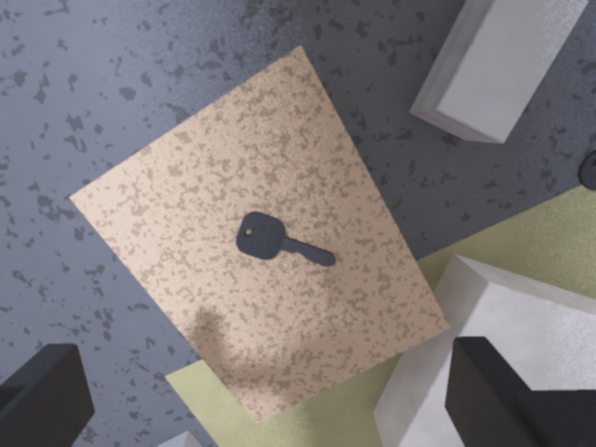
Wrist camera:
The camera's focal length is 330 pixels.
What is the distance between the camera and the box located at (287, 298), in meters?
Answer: That's 0.18 m.
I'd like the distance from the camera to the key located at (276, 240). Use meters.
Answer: About 0.17 m.
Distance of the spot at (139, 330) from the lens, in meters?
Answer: Roughly 0.23 m.
